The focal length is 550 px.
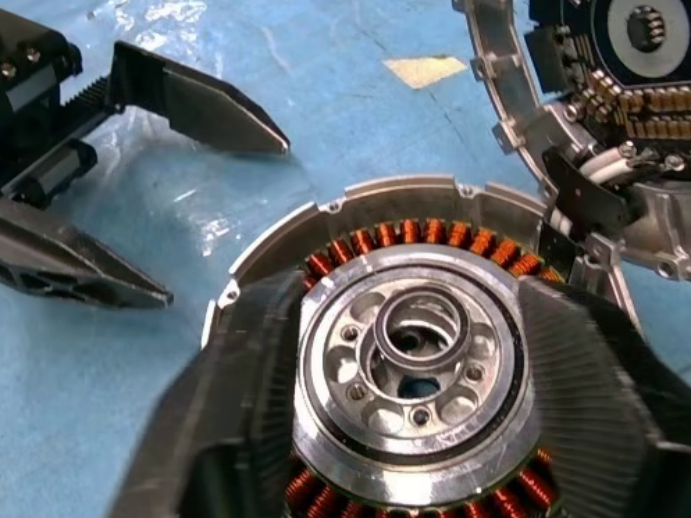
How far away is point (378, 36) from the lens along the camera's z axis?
0.250m

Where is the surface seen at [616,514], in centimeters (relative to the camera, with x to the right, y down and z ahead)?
(3.3, 3.1, 6.8)

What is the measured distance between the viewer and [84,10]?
32.7cm

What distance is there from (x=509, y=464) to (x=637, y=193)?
56 mm

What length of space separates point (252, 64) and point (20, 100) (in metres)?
0.107

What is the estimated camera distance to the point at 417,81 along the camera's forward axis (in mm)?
223

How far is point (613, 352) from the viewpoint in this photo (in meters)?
0.074

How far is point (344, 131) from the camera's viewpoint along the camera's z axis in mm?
211

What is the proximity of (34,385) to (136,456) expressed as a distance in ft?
0.394

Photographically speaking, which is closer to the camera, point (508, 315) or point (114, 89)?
point (508, 315)

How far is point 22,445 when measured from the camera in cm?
15.0

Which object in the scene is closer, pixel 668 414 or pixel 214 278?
pixel 668 414

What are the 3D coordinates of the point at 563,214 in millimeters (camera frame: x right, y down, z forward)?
(48, -10, 120)

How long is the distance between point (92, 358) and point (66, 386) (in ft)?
0.033

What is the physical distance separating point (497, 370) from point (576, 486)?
0.122ft

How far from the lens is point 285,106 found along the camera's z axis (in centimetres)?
22.7

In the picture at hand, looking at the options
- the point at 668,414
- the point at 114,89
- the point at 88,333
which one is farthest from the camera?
the point at 114,89

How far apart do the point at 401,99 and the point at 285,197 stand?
6.6 cm

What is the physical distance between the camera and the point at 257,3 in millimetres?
292

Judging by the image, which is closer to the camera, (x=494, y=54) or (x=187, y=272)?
(x=494, y=54)

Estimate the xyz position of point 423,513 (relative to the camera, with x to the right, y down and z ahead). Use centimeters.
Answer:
(1.4, 4.7, 10.4)

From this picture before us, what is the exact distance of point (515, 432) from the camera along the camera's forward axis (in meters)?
0.107

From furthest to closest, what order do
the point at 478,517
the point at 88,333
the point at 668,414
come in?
the point at 88,333 → the point at 478,517 → the point at 668,414
